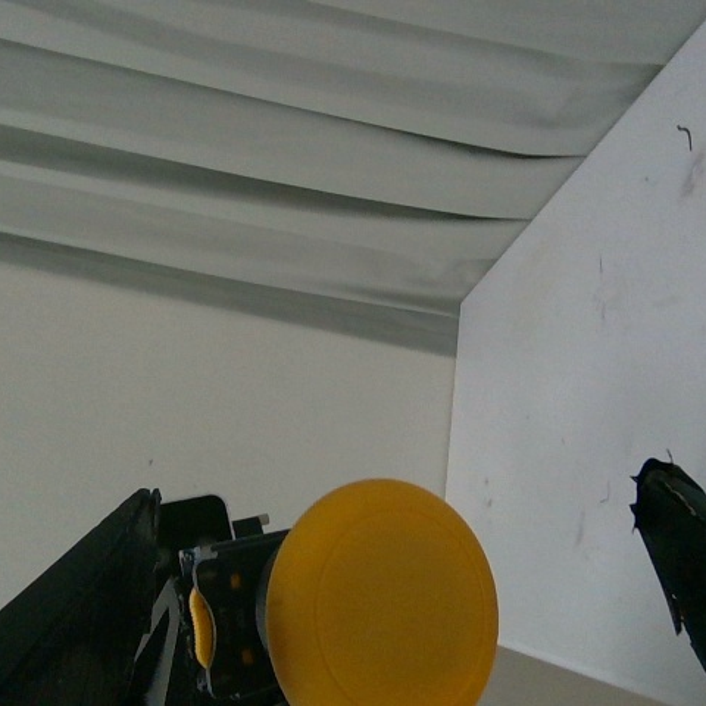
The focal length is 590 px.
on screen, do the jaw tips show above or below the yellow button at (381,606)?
Above
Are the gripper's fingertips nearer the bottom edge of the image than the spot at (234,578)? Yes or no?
No
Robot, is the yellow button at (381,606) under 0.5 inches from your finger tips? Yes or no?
No
